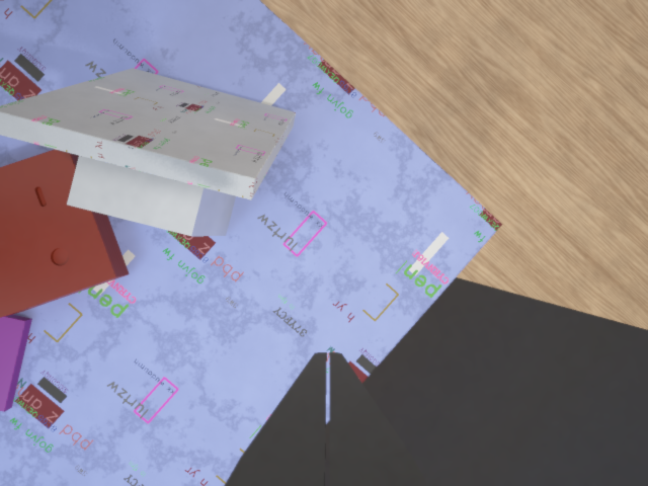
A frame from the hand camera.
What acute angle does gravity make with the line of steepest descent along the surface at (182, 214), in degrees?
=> About 90°.
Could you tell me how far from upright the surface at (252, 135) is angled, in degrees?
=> About 30°.
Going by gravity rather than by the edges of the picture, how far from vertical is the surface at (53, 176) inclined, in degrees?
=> About 90°.
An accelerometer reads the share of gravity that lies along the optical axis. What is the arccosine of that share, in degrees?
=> About 3°.
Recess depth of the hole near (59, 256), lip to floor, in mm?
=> About 4 millimetres.
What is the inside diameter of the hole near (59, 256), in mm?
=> About 17 millimetres.
